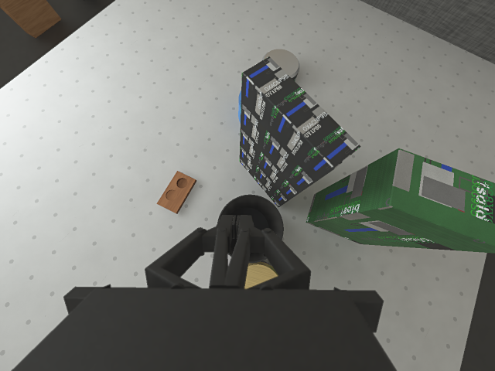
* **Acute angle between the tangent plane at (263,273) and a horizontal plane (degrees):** 0 degrees
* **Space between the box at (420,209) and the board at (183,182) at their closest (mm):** 221 mm
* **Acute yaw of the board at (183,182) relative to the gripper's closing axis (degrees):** 65 degrees
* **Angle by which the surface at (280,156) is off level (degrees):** 90 degrees
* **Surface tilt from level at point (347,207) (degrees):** 90 degrees
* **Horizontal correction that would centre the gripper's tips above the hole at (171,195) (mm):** 135 mm
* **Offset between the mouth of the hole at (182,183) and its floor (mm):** 7 mm
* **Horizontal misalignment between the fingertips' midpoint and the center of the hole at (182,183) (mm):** 134 mm
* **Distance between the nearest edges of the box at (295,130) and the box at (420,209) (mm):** 41 mm
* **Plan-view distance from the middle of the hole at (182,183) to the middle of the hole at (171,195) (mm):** 29 mm
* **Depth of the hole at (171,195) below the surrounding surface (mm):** 3 mm
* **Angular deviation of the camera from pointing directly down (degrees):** 16 degrees
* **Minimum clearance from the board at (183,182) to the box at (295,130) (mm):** 92 mm
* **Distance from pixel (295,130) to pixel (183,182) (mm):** 257 mm
